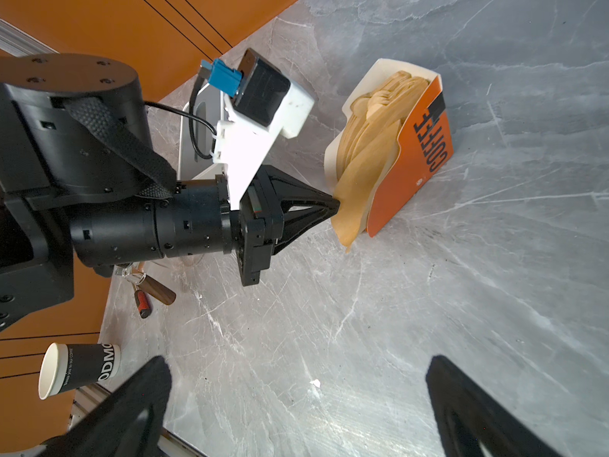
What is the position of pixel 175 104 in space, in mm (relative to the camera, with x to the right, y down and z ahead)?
(-345, -312, 678)

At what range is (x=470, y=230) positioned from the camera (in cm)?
24.1

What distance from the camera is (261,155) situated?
17.2 centimetres

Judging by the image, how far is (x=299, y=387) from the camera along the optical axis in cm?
30.7

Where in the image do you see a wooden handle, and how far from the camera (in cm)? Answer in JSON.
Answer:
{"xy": [157, 291], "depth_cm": 41.7}

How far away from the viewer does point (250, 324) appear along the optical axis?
370mm

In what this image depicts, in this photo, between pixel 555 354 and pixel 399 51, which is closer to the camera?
pixel 555 354

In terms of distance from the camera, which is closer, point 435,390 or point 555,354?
point 435,390

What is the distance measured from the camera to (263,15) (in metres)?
0.526

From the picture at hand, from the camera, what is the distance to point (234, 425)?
0.349 meters

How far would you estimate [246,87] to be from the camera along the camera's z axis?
14.7 cm

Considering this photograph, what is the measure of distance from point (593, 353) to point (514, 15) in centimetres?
29.0

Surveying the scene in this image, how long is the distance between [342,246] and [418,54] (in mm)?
235

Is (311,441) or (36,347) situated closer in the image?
(311,441)

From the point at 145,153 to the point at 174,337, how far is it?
0.412 meters

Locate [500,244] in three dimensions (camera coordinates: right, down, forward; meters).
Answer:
(0.170, 0.012, 0.226)

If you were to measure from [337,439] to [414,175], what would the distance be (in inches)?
10.31

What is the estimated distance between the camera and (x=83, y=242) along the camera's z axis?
16.2 centimetres
